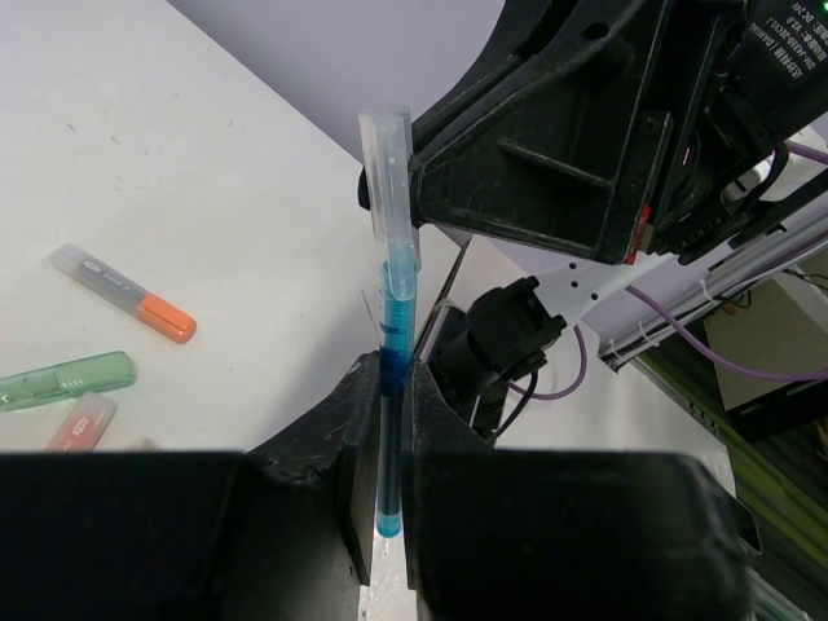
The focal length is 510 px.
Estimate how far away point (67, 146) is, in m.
0.460
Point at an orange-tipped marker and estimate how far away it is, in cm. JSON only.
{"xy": [131, 291], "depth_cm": 40.5}
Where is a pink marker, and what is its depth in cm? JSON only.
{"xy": [82, 421], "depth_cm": 33.6}
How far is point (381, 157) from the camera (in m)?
0.112
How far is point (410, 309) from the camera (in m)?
0.129
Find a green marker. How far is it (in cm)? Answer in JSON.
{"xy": [65, 379], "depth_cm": 34.6}
